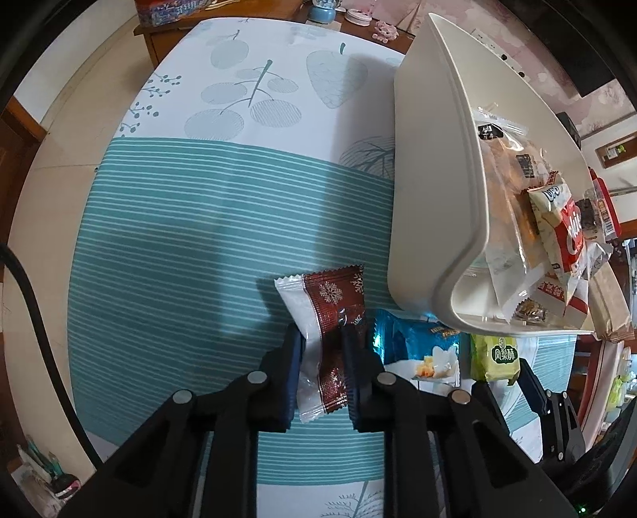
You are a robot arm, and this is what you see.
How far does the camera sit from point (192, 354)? 12.3 cm
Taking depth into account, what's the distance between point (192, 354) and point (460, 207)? 15.3 cm
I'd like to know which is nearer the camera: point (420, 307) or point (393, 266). point (420, 307)
